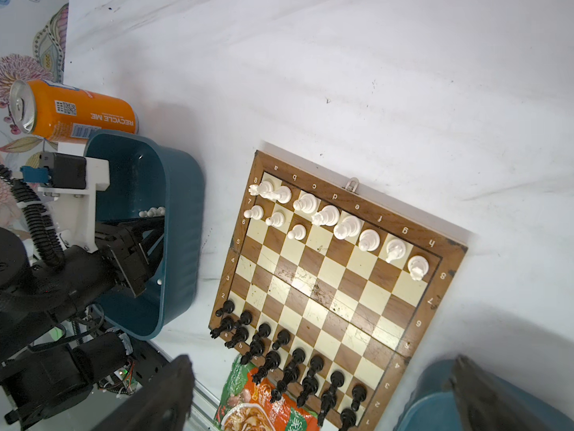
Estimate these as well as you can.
What's the sideways correction so the jaws line up with the orange can at pixel x=60, y=112? I need it in inches. No need to be exact.
Answer: 12 left
Gripper needs to face the noodle packet at pixel x=275, y=428. What's the shift across and up/down? I need it in inches. No need to be exact.
Answer: 2 left; 12 down
Please find the distance between the white pawn at pixel x=296, y=234 and the gripper's fingertips. I need it in inches. No need to be exact. Leave out the unit.
Answer: 8
Suppose you drive the end effector forward by 6 inches. Would you still come up short of the orange can at pixel x=60, y=112? Write 1 for yes and 0 for no.
Answer: 1
How far do you have to raise or lower the gripper, in its own frame, to point straight at the orange can at pixel x=60, y=112? I need it in inches. No need to be exact.
Answer: 2 up
How far forward of the tool tip is the noodle packet at pixel x=275, y=428, along the tool axis? I need it in inches. No need to be exact. Leave out the unit.
Answer: 5
